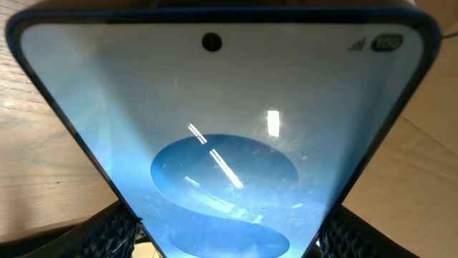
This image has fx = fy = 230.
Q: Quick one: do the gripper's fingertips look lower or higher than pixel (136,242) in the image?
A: In the image, the gripper's fingertips appear higher than pixel (136,242).
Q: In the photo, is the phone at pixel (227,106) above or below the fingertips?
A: In the photo, the phone at pixel (227,106) is above the fingertips.
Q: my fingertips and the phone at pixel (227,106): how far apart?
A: 54 millimeters away.
